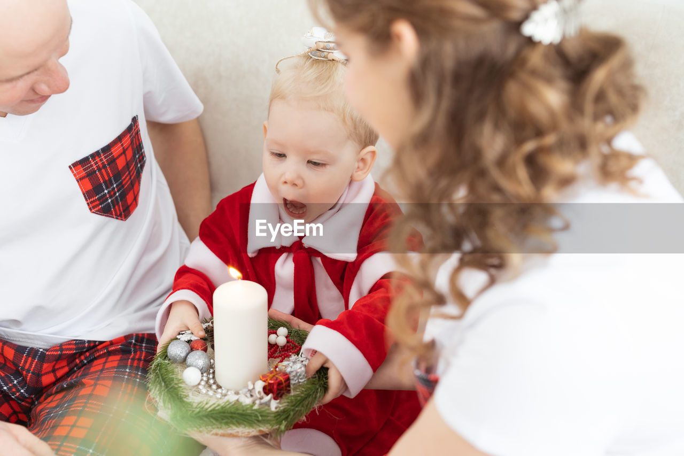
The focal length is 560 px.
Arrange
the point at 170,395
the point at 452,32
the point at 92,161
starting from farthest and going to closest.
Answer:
1. the point at 92,161
2. the point at 170,395
3. the point at 452,32

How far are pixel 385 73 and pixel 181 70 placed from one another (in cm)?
103

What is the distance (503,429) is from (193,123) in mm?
1184

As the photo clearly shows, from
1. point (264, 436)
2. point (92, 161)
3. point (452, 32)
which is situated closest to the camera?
point (452, 32)

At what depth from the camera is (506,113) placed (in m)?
0.56

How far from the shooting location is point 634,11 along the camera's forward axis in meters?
1.04

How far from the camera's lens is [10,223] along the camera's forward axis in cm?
108

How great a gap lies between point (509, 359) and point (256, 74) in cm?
107

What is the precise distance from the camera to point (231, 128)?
151cm

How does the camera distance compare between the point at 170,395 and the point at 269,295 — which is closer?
the point at 170,395

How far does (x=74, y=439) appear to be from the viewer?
101 centimetres

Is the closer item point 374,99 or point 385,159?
point 374,99

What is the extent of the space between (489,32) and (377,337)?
0.59 metres

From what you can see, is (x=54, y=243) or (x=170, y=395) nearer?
(x=170, y=395)

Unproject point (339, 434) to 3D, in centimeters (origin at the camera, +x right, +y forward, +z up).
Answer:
(0, 109, -40)

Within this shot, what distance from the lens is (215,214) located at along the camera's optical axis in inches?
48.3

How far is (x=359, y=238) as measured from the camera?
3.74 ft

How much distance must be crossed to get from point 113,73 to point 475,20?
0.92 meters

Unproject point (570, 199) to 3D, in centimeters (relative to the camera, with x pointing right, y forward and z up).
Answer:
(25, 61, 3)

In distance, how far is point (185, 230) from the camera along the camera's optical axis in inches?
62.5

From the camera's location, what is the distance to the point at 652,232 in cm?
64

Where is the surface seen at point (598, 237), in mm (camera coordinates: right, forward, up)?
(274, 599, -10)

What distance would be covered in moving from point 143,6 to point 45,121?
1.75 ft
